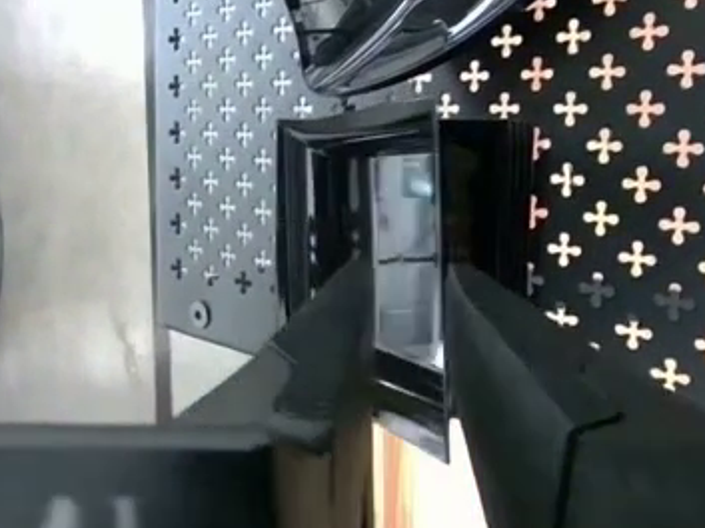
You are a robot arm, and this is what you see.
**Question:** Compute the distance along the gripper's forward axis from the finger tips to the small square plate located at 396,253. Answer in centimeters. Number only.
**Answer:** 4.0

